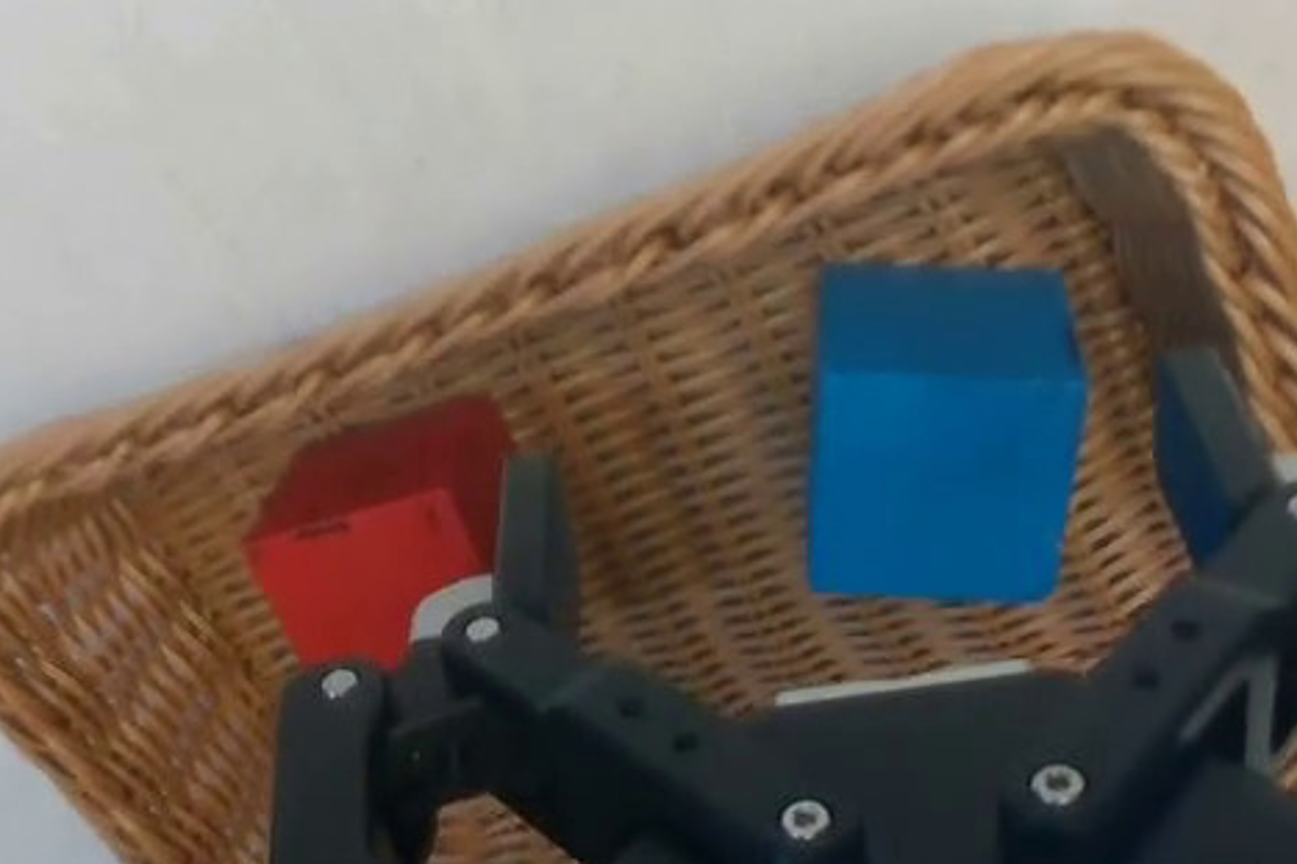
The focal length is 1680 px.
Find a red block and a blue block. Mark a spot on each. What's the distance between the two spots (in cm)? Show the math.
Red block: at (381, 512), depth ≈ 34.7 cm
Blue block: at (948, 370), depth ≈ 31.5 cm
Gap in the image plane ≈ 11.3 cm
Depth gap = 34.7 − 31.5 = 3.2 cm
Straight-line distance = √(gap in the image plane² + depth gap²) = √(11.3² + 3.2²) = 11.7 cm
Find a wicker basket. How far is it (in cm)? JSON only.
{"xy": [73, 573], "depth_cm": 40.7}
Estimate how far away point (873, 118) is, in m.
0.288
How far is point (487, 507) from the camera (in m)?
0.366
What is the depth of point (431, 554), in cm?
35.0
